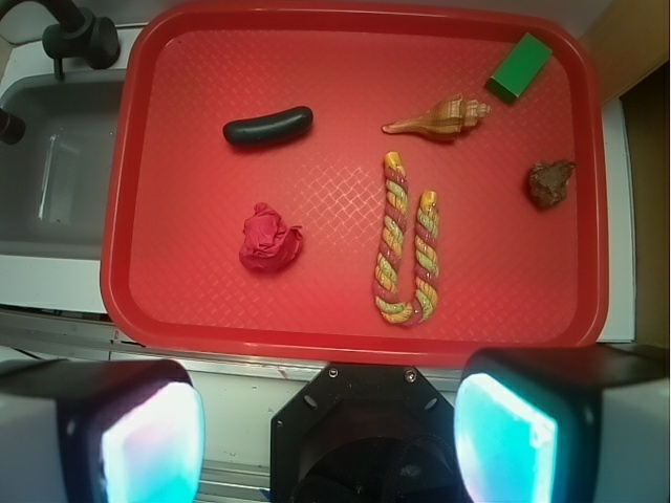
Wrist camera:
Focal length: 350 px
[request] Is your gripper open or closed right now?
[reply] Open.
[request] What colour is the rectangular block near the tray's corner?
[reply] Green.
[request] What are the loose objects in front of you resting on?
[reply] They are resting on a red tray with a textured surface.
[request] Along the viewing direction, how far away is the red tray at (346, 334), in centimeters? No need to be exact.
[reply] 28 centimetres
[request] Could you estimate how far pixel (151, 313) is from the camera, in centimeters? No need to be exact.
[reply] 28 centimetres
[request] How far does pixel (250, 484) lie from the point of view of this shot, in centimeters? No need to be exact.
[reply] 27 centimetres
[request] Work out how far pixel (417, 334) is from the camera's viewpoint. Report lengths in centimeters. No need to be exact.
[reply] 27 centimetres
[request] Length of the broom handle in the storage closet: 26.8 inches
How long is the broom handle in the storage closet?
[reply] 26.8 inches.
